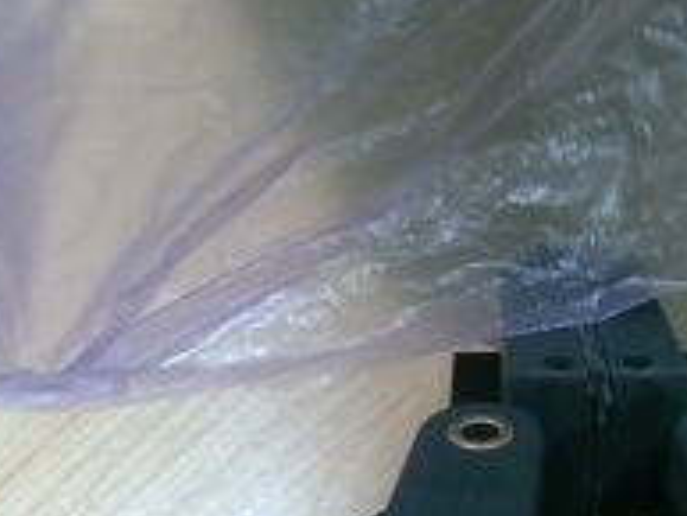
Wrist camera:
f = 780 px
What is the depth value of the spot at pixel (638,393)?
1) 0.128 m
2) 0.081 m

2

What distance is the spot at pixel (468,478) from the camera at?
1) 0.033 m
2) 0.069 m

2

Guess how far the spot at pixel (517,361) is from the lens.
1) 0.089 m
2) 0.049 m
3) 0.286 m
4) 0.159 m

1

